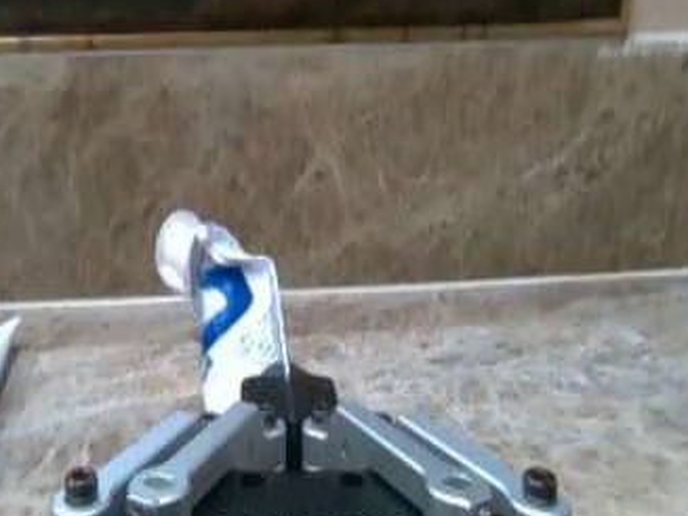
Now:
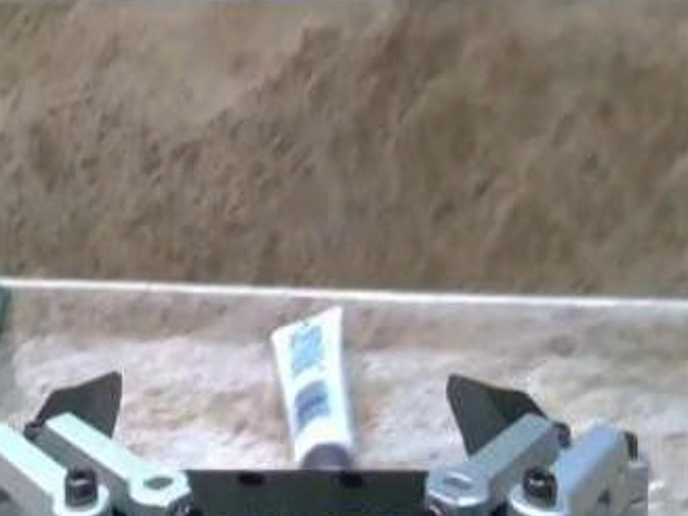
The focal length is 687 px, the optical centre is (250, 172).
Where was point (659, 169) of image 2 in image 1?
[284, 187]
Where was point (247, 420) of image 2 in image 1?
out of view
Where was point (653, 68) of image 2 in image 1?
[272, 109]
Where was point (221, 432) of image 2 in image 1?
out of view
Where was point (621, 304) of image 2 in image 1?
hidden
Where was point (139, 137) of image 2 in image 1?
out of view
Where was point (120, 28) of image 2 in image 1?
out of view
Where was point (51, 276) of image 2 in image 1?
out of view
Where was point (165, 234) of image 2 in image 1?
out of view
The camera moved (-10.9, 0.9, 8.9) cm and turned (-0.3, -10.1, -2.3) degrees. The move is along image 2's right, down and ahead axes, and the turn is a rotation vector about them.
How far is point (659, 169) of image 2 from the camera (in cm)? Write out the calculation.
In image 1: (284, 187)
Lens distortion: small
With the camera's turn undone = (284, 187) rotated by (0.3, 10.1, 2.3) degrees = (407, 188)
Shift in x = 407 - 659 = -252 px
Pixels from centre = 407 - 250 = 157 px
Depth = (focal length · move right - pixels from centre · move ahead) / shift = (687 · (-10.9) - 157 · 8.9) / (-252) = (-7488.3 - 1397.3) / (-252) = -8885.6 / (-252) = 35.3 cm
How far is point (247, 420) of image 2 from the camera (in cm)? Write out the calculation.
In image 1: out of view, so can't triangulate
Estimated depth ≈ 28.7 cm
